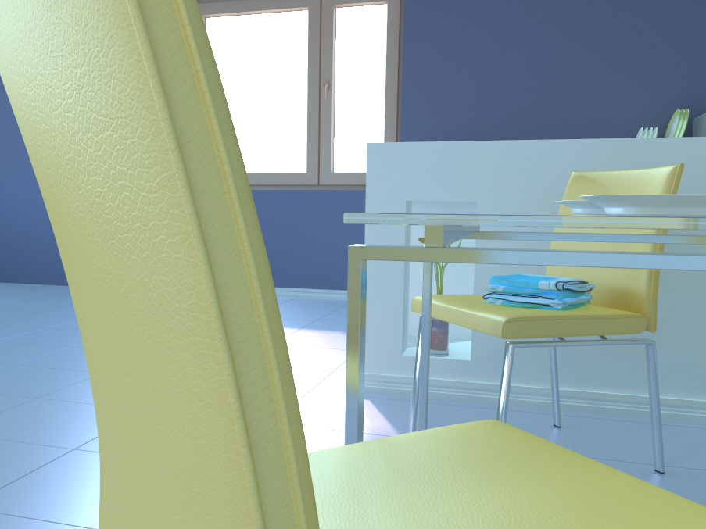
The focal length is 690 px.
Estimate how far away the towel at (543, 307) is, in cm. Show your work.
Endpoints: (484, 302), (588, 303)
True size ≈ 24.5 cm
Size in the image = sqrt((588 - 484)^2 + (303 - 302)^2) = 104 px
Distance = focal length * true size / size in the image = 690 * 24.5 / 104 = 162.5 cm
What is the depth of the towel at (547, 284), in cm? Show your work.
Endpoints: (489, 278), (594, 285)
True size ≈ 24.4 cm
Size in the image = sqrt((594 - 489)^2 + (285 - 278)^2) = 105 px
Distance = focal length * true size / size in the image = 690 * 24.4 / 105 = 160.3 cm
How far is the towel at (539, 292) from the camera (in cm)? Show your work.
Endpoints: (486, 289), (592, 297)
True size ≈ 24.7 cm
Size in the image = sqrt((592 - 486)^2 + (297 - 289)^2) = 106 px
Distance = focal length * true size / size in the image = 690 * 24.7 / 106 = 160.8 cm
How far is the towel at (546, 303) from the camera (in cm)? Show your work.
Endpoints: (484, 301), (589, 302)
True size ≈ 24.3 cm
Size in the image = sqrt((589 - 484)^2 + (302 - 301)^2) = 105 px
Distance = focal length * true size / size in the image = 690 * 24.3 / 105 = 159.7 cm
